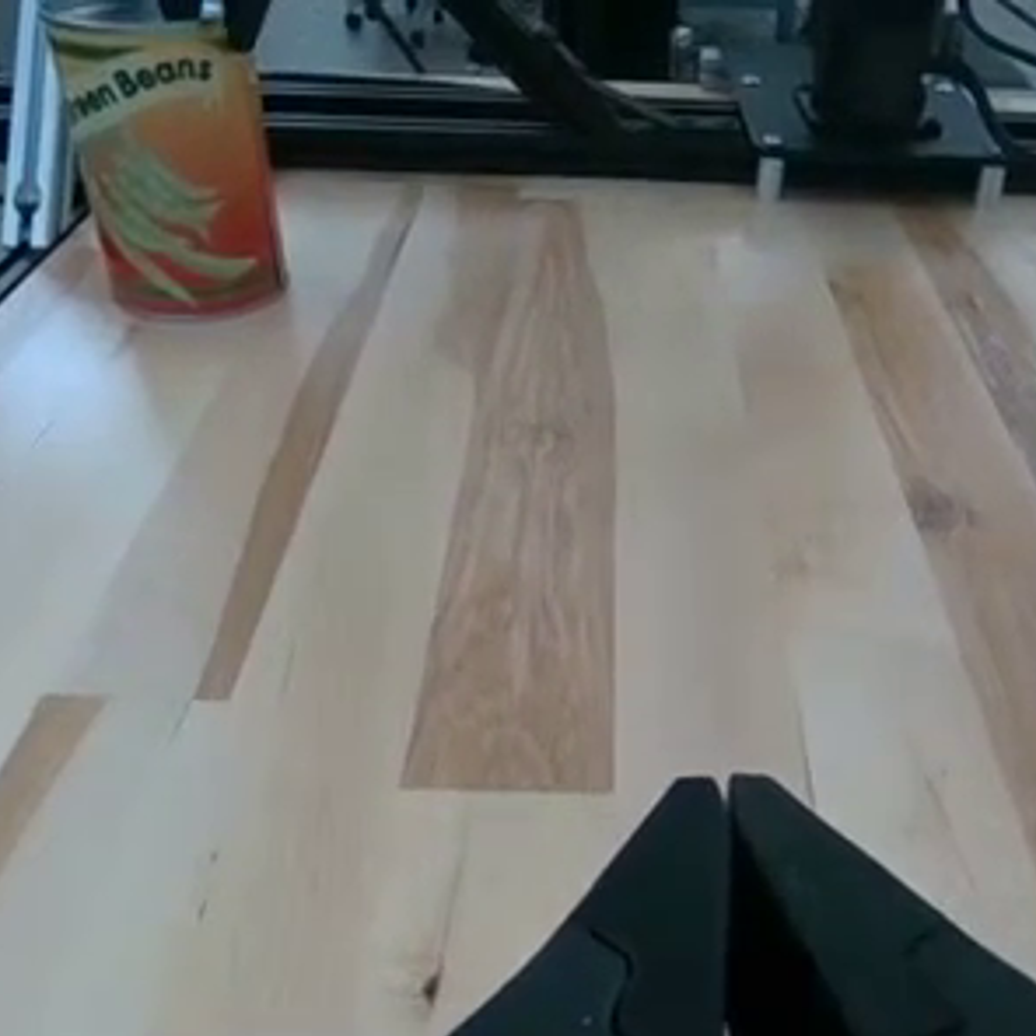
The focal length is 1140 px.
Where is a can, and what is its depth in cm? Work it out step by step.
Location: (159, 85)
Edge pixels: (83, 175), (264, 133)
Span in pixels = sqrt((264 - 83)**2 + (175 - 133)**2) = 186 px
Physical span ~ 6.4 cm
Distance = focal length * physical span / span in pixels = 1140 * 6.4 / 186 = 39.2 cm
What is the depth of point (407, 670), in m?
0.280
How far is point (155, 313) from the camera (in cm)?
41.9
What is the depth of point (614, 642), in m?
0.290
